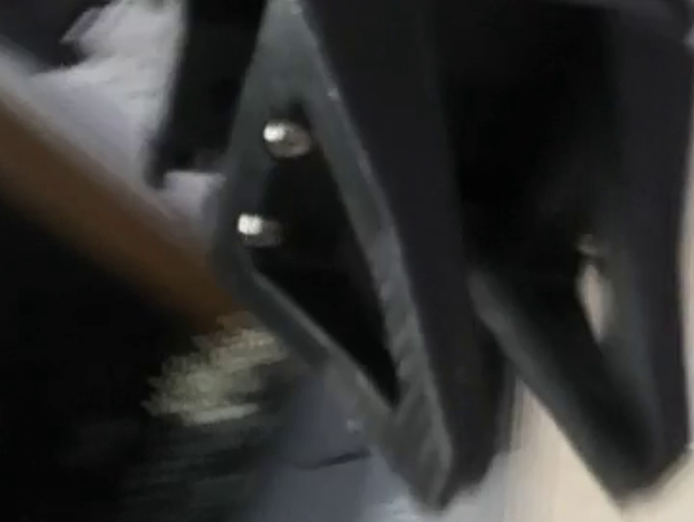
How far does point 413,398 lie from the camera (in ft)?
0.426

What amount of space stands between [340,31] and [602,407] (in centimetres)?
6.9

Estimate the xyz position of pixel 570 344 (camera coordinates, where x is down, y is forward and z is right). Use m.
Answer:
(0.014, 0.160, 0.037)

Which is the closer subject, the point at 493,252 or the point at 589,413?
the point at 589,413

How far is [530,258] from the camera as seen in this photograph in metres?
0.179

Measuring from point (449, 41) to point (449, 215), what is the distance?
41 millimetres

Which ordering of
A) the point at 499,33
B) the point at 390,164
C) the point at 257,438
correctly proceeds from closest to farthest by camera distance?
the point at 390,164 → the point at 499,33 → the point at 257,438

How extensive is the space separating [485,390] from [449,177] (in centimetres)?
2.9

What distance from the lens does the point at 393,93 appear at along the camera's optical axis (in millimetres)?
134

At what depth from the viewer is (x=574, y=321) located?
0.541 feet

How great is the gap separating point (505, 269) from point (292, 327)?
41 millimetres

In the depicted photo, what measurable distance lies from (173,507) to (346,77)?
2.974 ft

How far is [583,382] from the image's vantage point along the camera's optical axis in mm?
153

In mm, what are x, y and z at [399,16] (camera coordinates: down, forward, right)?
(-35, 138, 7)

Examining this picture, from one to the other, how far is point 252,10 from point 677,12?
0.074m

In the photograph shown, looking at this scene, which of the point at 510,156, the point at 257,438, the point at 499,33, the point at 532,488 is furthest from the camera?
the point at 257,438

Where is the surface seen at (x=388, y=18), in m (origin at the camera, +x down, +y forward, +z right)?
(-0.035, 0.138, 0.006)

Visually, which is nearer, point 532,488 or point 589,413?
point 589,413

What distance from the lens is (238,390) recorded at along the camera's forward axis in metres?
1.033

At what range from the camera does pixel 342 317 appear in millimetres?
159

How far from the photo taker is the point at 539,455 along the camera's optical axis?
54.7 cm

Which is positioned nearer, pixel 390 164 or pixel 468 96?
pixel 390 164

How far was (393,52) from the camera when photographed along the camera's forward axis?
13.6 centimetres
